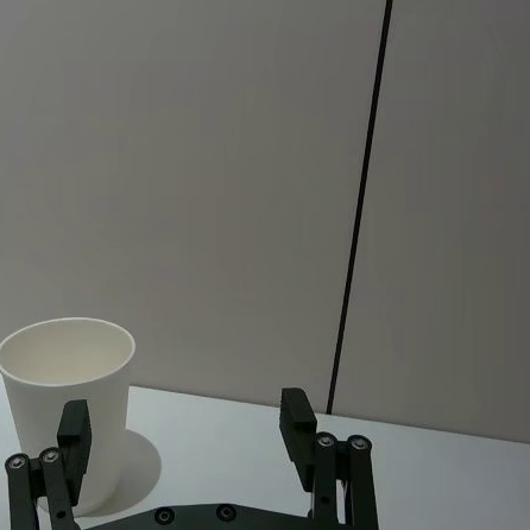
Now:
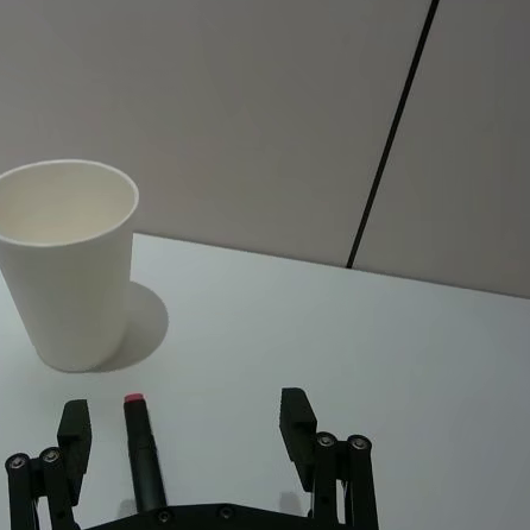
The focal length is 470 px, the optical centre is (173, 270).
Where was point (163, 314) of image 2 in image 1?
[156, 460]
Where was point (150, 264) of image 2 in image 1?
[144, 415]
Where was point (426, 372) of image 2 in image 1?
[409, 512]
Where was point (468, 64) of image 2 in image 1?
[394, 240]
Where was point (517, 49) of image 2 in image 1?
[427, 229]
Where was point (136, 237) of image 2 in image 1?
[131, 389]
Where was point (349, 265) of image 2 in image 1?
[329, 411]
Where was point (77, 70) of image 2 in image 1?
[86, 247]
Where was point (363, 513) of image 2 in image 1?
on the gripper
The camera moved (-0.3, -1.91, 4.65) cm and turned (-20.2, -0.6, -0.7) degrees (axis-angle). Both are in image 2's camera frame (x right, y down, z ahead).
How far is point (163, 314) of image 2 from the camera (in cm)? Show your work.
In image 1: (156, 460)
Lens distortion: small
Without the rotation = (156, 460) rotated by (20.2, 0.6, 0.7) degrees = (161, 285)
Shift in y = 285 - 314 = -29 px
Pixels from centre = 285 - 270 = 15 px
Depth = (focal length * move down - pixels from centre * move ahead) / shift = (470 * (-1.91) - 15 * 4.65) / (-29) = (-897.7 - 69.75) / (-29) = -967.45 / (-29) = 33.4 cm
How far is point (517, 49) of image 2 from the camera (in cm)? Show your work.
In image 1: (427, 229)
Lens distortion: small
Without the rotation = (427, 229) rotated by (20.2, 0.6, 0.7) degrees = (461, 52)
Shift in x = 461 - 517 = -56 px
Pixels from centre = 461 - 173 = 288 px
Depth = (focal length * move right - pixels from centre * move ahead) / shift = (470 * (-0.3) - 288 * 4.65) / (-56) = (-141 - 1339.2) / (-56) = -1480.2 / (-56) = 26.4 cm
